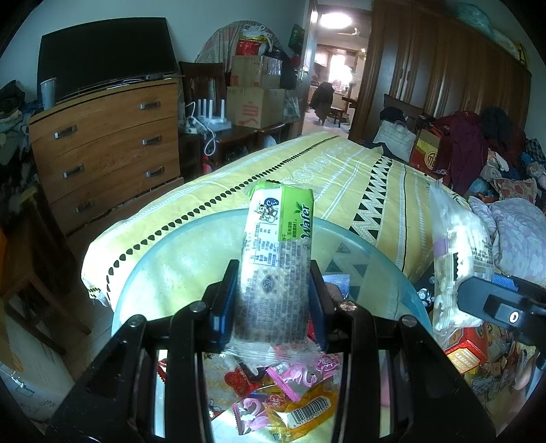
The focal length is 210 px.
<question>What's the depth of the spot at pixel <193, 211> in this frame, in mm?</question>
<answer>461 mm.</answer>
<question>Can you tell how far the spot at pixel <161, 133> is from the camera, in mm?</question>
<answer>906 mm.</answer>
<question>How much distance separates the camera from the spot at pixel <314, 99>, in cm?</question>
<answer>386.0 cm.</answer>
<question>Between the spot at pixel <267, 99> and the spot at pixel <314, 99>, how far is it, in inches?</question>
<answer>120.5 in.</answer>
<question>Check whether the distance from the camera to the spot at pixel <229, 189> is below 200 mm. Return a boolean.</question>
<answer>False</answer>
